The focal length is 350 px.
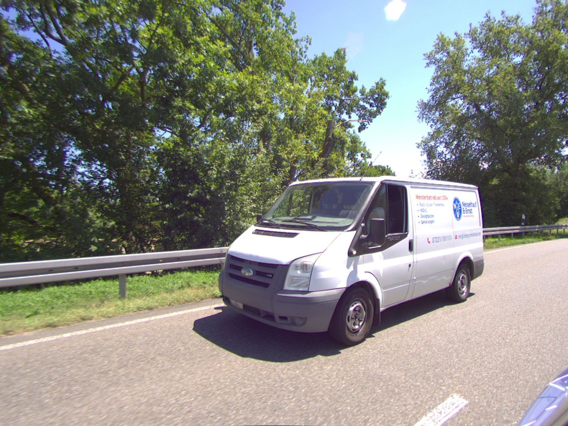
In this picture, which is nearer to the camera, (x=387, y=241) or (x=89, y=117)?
(x=387, y=241)

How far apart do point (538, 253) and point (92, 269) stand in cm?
1369

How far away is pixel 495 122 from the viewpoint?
2543cm

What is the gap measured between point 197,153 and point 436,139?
3100 cm

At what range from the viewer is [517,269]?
8.88 metres

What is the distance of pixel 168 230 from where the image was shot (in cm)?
972

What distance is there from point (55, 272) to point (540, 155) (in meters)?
36.7

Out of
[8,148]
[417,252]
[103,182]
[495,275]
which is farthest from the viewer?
[103,182]

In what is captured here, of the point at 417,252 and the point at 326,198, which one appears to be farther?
the point at 326,198

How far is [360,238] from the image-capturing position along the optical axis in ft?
13.5

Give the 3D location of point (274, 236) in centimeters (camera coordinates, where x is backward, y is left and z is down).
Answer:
(-477, 12, 31)

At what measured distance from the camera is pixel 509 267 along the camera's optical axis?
9332 mm

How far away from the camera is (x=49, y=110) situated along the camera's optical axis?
25.7 ft

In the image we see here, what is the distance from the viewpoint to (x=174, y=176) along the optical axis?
991 cm

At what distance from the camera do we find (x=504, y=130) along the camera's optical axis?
82.2ft

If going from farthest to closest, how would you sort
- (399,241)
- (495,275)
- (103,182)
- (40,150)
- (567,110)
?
(567,110), (103,182), (40,150), (495,275), (399,241)

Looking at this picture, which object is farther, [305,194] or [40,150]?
[40,150]

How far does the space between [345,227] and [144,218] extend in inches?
301

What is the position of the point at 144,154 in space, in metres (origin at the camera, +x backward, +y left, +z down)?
(-10.27, 4.11, -1.65)

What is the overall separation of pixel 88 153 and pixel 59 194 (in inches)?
51.5

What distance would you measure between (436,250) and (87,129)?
9150 millimetres

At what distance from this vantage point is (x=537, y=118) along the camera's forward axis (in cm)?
2234

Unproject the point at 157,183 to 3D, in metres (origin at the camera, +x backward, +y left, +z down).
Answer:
(-9.59, 3.45, -0.78)
